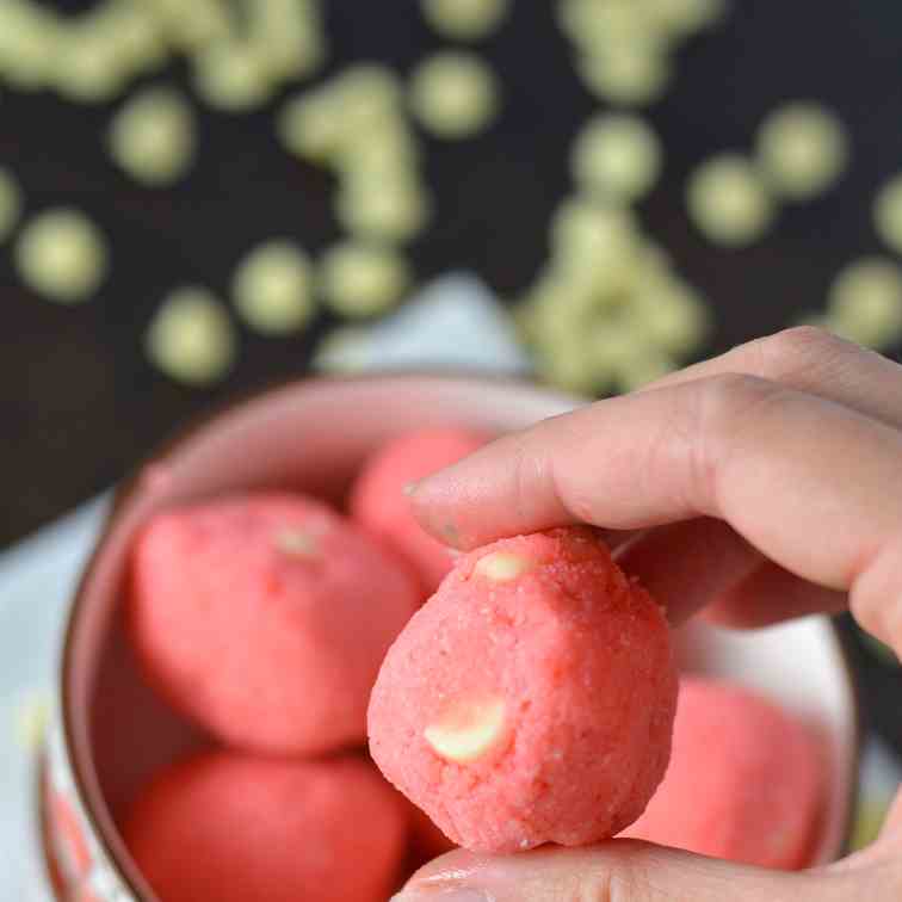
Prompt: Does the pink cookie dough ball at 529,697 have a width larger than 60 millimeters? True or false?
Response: False

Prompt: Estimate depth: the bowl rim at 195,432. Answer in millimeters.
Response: ~331 millimeters

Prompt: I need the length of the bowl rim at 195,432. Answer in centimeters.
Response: ~11 centimeters

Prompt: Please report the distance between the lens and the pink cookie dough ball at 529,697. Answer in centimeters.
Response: ~24 centimeters

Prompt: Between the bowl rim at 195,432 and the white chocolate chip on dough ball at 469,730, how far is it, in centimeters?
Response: ~10 centimeters

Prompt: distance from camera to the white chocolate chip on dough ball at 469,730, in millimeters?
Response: ~240 millimeters

